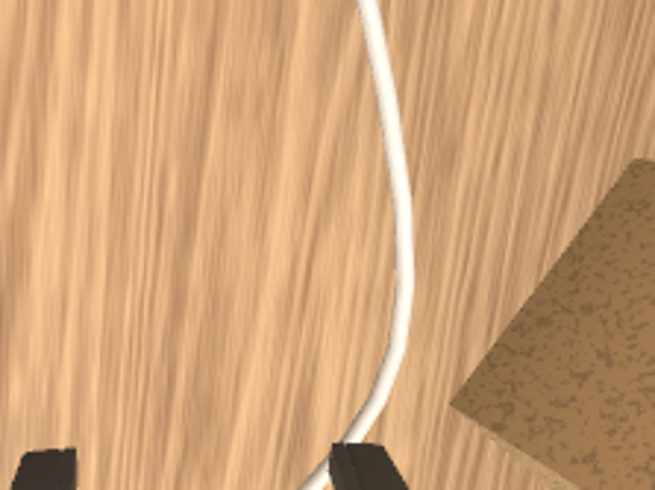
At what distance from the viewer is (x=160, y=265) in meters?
0.133

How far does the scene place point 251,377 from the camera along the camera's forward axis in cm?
14.9

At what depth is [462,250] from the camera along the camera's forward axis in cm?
16.9

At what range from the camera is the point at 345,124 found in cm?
14.6

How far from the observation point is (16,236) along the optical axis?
118 millimetres

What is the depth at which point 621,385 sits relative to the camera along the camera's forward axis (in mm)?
156

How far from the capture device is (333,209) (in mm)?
150

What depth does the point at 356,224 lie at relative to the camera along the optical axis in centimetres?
15.3
